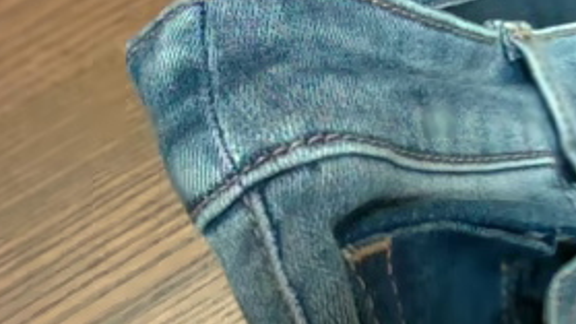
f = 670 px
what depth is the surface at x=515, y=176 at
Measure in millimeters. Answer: 217 millimeters
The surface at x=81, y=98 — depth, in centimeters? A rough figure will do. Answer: 25 centimeters
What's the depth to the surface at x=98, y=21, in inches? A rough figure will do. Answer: 10 inches
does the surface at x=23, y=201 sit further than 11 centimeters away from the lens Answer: yes
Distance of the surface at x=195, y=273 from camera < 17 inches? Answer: yes
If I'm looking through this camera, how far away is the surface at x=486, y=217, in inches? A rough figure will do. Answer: 8 inches
